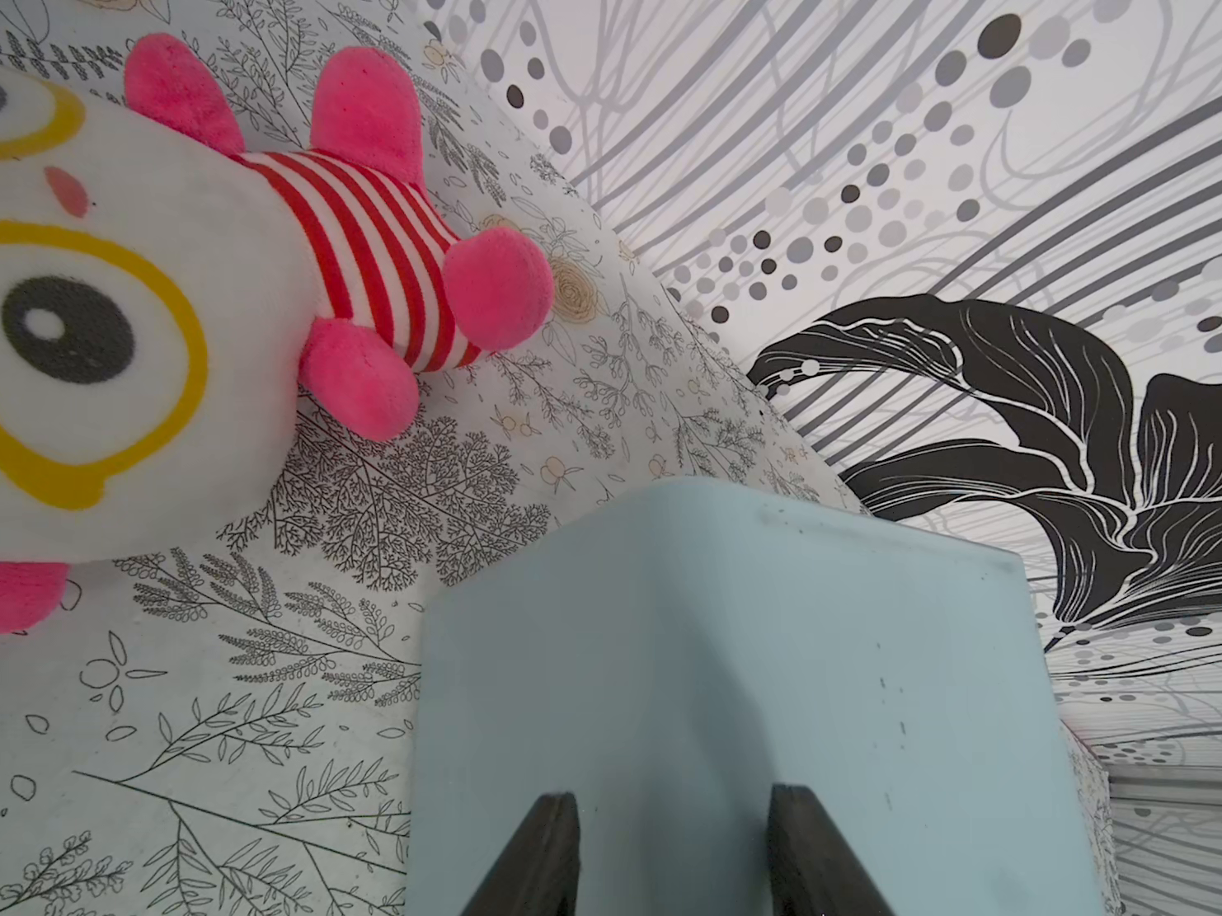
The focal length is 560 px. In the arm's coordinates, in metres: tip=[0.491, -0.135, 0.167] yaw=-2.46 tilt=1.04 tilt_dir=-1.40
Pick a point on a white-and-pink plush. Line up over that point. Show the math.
White-and-pink plush: pixel (35, 298)
Going straight down, the gripper lands at: (635, 808)
Gap right in the picture ≈ -0.111 m
Gap up in the picture ≈ 0.094 m
Picture right, in the arm's axes = (cos(yaw), sin(yaw)) = (cos(-2.46), sin(-2.46)) = (-0.777, -0.630)
Picture up, in the arm's axes = (-sin(yaw), cos(yaw)) = (0.630, -0.777)
Move = gap right × picture right + gap up × picture up = -0.111 × (-0.777, -0.630) + 0.094 × (0.630, -0.777) = (0.145, -0.003) m
Target = tip + move = (0.491, -0.135) + (0.145, -0.003) = (0.636, -0.138) m
Distance to move = √(0.145² + (-0.003)²) = 0.145 m
Lined up to begin with (within 0.02 m)? 0.145 ≥ 0.02, so no
